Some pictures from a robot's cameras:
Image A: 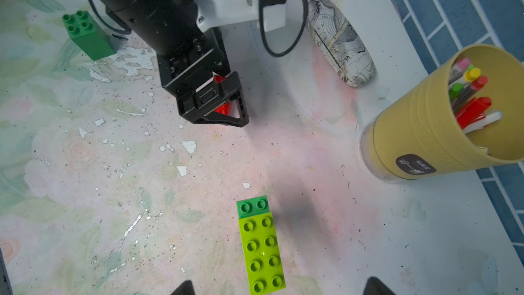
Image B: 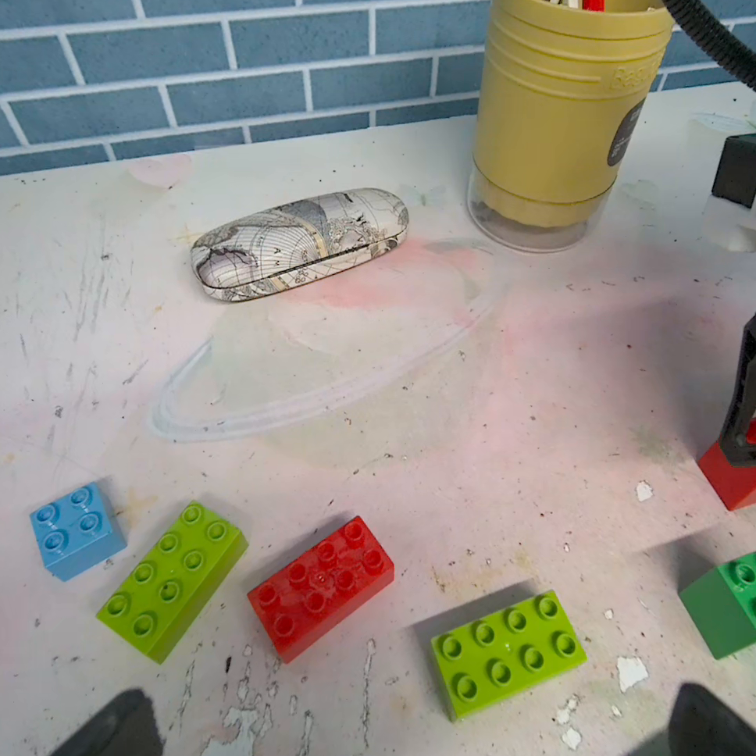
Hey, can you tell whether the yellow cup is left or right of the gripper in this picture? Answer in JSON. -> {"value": "right"}
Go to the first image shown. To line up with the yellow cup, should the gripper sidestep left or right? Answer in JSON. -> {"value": "right"}
